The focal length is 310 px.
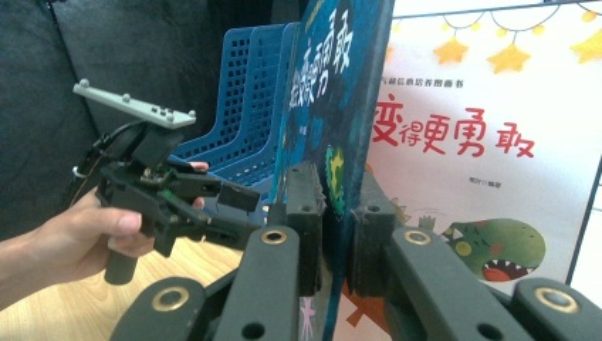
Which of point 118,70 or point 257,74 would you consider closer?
point 257,74

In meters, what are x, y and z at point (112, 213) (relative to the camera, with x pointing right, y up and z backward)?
(-0.137, -0.032, -0.224)

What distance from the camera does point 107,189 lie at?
0.776 ft

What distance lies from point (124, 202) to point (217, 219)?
70mm

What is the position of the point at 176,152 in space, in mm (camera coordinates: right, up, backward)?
(-227, 32, -564)

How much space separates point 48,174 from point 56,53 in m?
0.395

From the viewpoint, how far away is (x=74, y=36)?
1.006 metres

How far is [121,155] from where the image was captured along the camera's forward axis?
0.773 ft

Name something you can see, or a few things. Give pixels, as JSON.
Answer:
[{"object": "blue cover", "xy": [327, 64]}]

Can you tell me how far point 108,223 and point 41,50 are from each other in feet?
3.544

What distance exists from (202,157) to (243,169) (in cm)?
8.5

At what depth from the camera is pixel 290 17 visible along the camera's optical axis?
160.5 centimetres

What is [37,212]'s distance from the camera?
1.024 meters

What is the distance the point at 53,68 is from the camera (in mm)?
986

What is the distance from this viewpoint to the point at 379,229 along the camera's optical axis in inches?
2.95

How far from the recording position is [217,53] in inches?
53.18

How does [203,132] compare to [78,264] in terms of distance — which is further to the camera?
[203,132]

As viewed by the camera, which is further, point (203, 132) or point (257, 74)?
point (203, 132)
